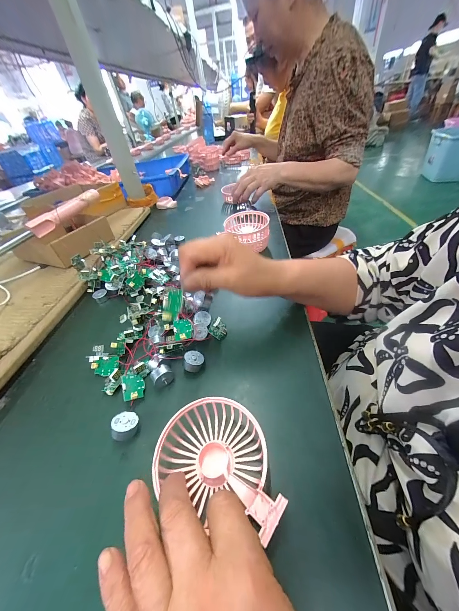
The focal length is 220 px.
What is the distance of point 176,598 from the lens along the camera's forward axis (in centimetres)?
9.9

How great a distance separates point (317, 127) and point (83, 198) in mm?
613

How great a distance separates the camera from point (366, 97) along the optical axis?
514mm

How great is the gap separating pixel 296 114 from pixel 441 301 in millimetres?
685

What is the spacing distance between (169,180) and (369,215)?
1.766m

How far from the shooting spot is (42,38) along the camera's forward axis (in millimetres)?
1004

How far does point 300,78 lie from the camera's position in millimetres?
588

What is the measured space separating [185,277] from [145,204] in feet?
1.820

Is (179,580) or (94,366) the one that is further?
(94,366)

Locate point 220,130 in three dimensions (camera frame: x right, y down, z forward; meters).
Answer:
(-0.062, -1.190, 1.490)

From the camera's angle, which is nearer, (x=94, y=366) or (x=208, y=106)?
(x=94, y=366)

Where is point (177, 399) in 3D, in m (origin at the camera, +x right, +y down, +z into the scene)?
(-0.061, 0.109, 0.255)

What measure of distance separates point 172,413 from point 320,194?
31.12 inches

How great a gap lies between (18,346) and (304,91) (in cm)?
83.2

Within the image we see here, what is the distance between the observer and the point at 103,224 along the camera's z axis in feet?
1.569

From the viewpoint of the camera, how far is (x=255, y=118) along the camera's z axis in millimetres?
1242

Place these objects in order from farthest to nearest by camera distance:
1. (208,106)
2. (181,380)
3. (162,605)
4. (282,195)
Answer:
(208,106)
(282,195)
(181,380)
(162,605)

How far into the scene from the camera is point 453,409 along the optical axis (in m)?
0.176

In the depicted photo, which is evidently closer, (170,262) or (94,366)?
(94,366)

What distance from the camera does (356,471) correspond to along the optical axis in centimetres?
26.3

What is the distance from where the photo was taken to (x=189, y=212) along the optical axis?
0.681 metres

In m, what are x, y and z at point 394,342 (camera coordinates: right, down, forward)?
(0.179, 0.040, 0.237)

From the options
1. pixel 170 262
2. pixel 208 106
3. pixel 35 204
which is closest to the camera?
pixel 170 262
